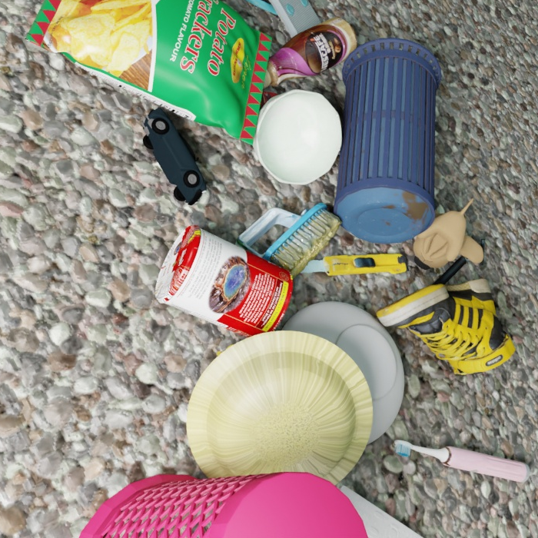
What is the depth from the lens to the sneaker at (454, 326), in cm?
91.1
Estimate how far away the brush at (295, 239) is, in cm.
84.7
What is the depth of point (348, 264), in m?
0.910
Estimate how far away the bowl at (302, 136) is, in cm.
88.5
